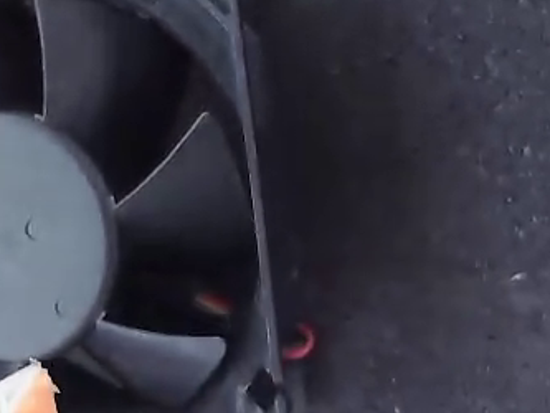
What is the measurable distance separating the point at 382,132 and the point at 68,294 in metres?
0.066

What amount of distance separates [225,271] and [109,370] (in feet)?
0.092

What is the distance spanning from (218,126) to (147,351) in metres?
0.040

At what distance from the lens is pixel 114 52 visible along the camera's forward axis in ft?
0.480

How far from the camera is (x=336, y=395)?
17.9 cm

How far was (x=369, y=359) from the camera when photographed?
177 mm

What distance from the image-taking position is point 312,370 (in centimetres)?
17.9

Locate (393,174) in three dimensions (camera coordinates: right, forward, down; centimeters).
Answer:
(2.2, 17.2, -0.6)

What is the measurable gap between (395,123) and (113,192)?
2.19 inches

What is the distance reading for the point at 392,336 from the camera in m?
0.176

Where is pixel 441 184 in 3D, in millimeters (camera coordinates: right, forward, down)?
(32, 171, -4)

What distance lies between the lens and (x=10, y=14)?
147 millimetres

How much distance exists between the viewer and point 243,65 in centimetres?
14.0

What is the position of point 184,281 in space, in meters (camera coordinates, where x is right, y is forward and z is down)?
(-0.015, 0.153, 0.013)

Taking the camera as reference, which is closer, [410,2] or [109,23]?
[109,23]

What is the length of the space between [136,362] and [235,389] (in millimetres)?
18

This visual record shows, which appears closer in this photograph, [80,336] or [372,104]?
[80,336]

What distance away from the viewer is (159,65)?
148mm

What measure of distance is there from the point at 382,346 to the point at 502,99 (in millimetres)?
53

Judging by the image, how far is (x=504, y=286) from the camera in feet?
0.566
